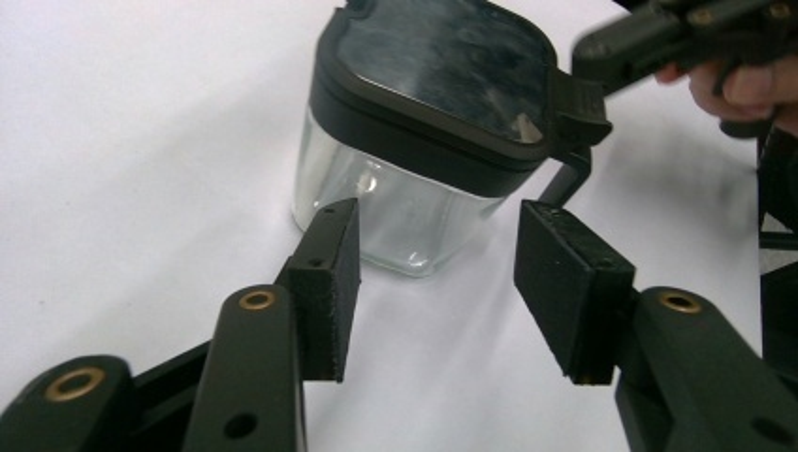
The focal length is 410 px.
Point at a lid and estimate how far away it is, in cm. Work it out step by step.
Pixel: (435, 78)
Endpoints: (321, 42), (552, 123)
Size in pixels = sqrt((552 - 321)**2 + (123 - 42)**2) = 245 px
Real size ~ 7.2 cm
Distance = focal length * real size / size in pixels = 410 * 7.2 / 245 = 12.0 cm
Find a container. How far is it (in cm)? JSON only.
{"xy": [439, 119], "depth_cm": 10.8}
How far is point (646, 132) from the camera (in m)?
0.304
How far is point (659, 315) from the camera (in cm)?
6.5
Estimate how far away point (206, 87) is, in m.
0.199
